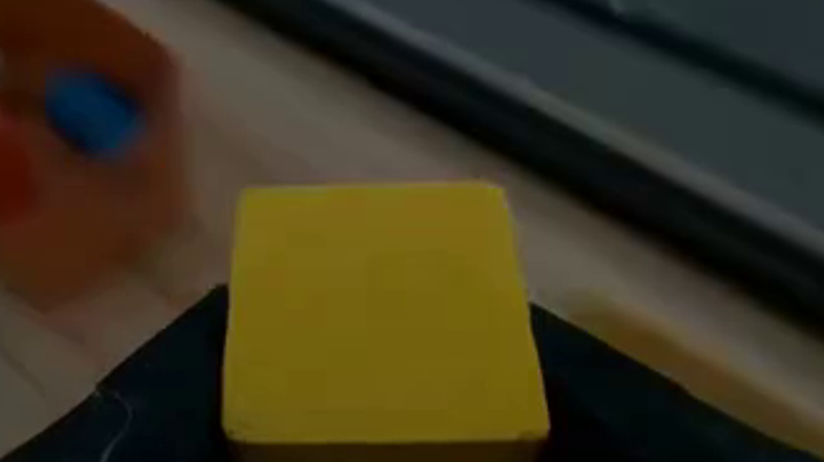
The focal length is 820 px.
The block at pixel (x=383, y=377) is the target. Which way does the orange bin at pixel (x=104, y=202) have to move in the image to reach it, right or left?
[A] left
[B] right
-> B
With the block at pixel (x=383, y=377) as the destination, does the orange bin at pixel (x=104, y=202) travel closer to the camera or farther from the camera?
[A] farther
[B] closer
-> B
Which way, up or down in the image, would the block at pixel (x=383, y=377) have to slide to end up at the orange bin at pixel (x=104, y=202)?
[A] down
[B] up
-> B
